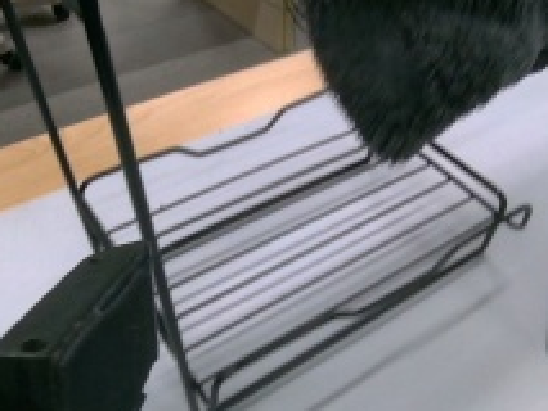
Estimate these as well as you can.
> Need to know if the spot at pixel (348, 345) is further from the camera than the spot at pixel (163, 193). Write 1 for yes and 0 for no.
0
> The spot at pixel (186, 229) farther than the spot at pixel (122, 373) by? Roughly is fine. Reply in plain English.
The difference in camera distance, the spot at pixel (186, 229) minus the spot at pixel (122, 373), is 10 inches.
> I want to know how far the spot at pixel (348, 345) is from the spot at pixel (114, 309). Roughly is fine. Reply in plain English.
Between the spot at pixel (348, 345) and the spot at pixel (114, 309), the distance is 9 inches.
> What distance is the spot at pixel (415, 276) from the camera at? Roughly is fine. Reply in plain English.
The depth of the spot at pixel (415, 276) is 12 inches.
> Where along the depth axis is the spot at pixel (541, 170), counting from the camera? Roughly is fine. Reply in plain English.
The image puts the spot at pixel (541, 170) at a depth of 15 inches.
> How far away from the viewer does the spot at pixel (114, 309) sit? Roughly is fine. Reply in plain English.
The distance between the lens and the spot at pixel (114, 309) is 3 inches.
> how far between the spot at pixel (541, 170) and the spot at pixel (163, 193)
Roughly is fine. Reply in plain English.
Taking depth into account, the spot at pixel (541, 170) and the spot at pixel (163, 193) are 10 inches apart.
